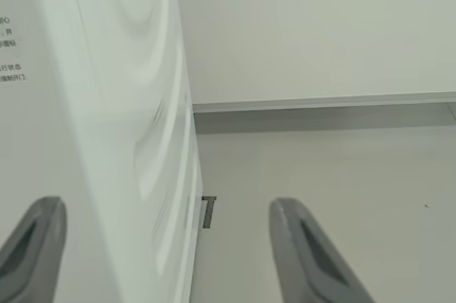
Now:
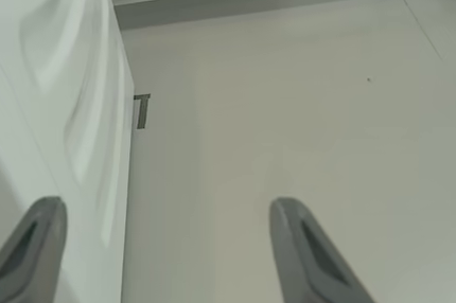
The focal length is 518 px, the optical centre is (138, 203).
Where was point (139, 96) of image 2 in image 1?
[206, 198]
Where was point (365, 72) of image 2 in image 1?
[423, 198]
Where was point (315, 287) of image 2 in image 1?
on the gripper
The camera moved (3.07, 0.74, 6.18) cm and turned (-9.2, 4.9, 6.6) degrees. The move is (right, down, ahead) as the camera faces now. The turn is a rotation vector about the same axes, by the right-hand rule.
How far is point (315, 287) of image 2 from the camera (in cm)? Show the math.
In image 1: it moves with the camera, so can't triangulate
Depth by eye: about 8.5 cm
